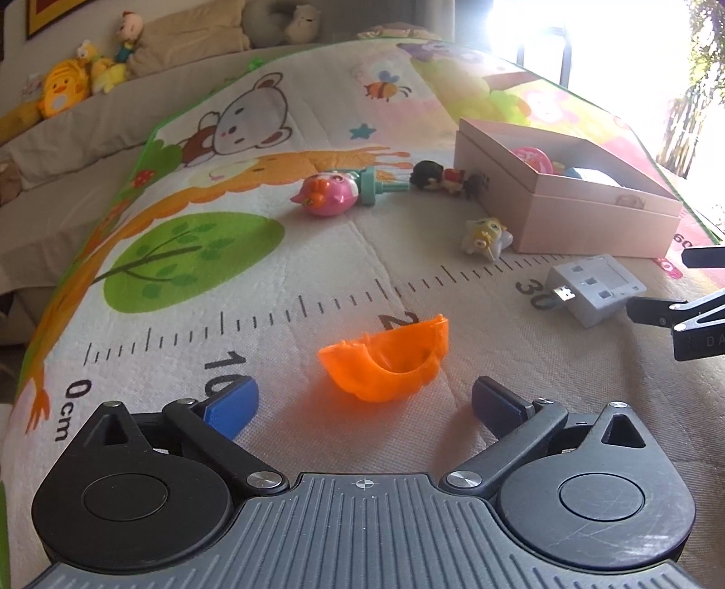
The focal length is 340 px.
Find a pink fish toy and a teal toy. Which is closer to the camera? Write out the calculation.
Pink fish toy: at (328, 193), depth: about 25.8 cm
Teal toy: at (371, 187), depth: about 28.7 cm
Compare the depths: 25.8 < 28.7
Closer: pink fish toy
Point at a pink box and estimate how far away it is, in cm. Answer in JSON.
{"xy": [549, 213], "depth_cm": 22.1}
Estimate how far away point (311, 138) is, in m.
0.544
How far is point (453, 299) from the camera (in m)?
0.205
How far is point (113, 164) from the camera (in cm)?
78.8
